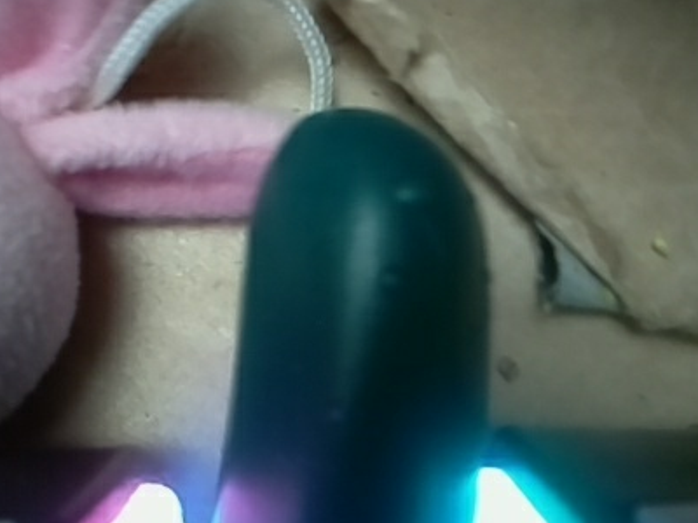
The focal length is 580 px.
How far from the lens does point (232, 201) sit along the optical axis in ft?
0.21

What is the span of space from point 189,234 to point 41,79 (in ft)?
0.08

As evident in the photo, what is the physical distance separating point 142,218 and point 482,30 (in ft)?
0.15

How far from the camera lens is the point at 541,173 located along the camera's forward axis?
0.06m

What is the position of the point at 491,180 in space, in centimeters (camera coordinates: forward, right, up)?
(6.6, 1.6, 0.9)

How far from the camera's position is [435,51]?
63mm

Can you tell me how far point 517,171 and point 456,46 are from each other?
17mm

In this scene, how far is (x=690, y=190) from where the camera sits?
68mm

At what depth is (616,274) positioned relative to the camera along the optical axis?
6.5 cm

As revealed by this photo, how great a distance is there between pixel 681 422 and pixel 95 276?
0.07m

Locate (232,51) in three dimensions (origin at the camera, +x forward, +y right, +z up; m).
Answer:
(0.066, -0.013, 0.024)

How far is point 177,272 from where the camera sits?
0.06 m

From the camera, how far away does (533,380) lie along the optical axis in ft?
0.21

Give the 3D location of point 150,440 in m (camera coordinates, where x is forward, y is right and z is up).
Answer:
(0.062, -0.022, -0.020)

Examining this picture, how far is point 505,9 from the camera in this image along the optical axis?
69 millimetres

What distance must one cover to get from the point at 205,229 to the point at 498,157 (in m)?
0.03

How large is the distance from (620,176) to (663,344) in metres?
0.02

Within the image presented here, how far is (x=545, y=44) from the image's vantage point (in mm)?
69
